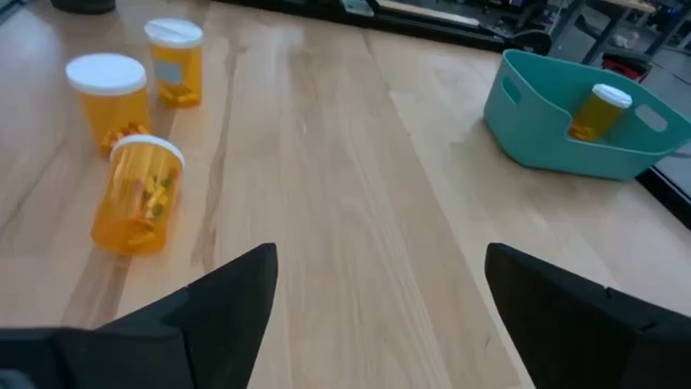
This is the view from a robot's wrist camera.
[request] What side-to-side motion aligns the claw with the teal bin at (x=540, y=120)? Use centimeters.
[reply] Maybe 18.1 centimeters to the right.
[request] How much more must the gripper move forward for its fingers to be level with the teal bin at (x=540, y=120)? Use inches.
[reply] Roughly 10.1 inches ahead of the tips.
